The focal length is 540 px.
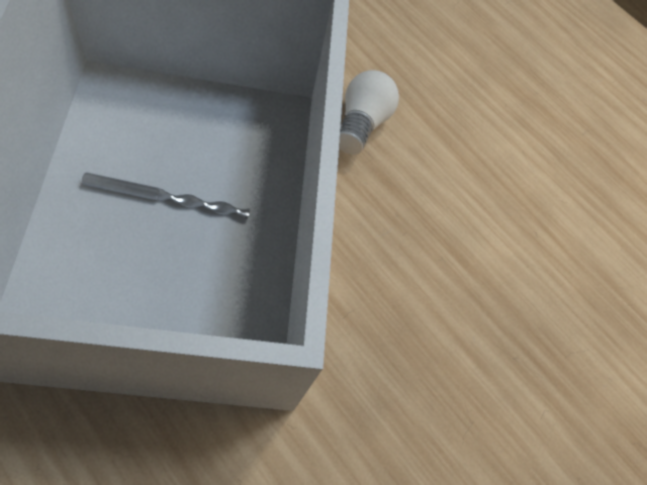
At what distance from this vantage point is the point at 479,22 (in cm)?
30.2

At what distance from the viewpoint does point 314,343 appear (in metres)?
0.14

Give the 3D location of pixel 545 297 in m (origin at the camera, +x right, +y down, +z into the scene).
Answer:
(0.095, 0.024, 0.232)

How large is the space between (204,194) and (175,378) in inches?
3.49

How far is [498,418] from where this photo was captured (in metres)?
0.21

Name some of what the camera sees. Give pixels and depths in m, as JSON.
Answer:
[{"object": "bin", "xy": [175, 133], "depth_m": 0.235}, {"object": "bulb", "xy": [366, 108], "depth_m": 0.236}]

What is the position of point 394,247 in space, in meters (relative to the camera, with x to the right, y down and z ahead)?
(0.030, 0.002, 0.231)

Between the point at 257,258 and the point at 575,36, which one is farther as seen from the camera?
the point at 575,36

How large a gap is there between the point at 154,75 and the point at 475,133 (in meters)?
0.15

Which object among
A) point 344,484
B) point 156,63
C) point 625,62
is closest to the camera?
point 344,484

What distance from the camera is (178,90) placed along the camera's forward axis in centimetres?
24.5

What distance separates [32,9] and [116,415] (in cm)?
14.3

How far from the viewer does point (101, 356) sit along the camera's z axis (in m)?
0.14

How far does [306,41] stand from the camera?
0.741 ft

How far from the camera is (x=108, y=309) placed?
198 mm

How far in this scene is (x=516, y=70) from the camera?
0.952ft

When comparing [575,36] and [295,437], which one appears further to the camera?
[575,36]

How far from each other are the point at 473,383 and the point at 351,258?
6.9 cm
